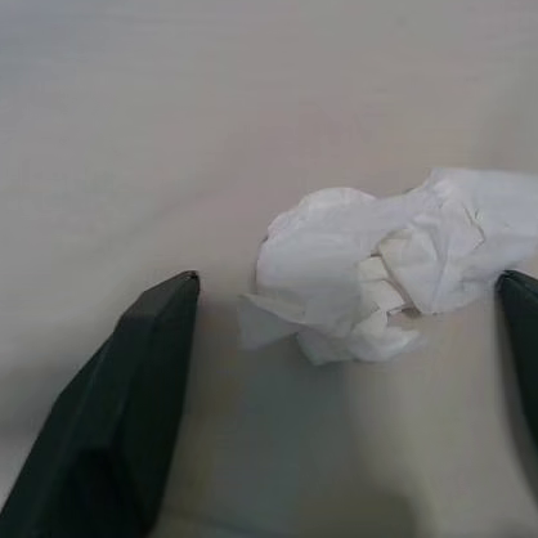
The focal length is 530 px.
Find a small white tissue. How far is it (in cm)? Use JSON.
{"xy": [352, 258], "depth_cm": 10.0}
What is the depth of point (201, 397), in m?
0.096
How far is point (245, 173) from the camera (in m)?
0.117
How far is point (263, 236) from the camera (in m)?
0.109
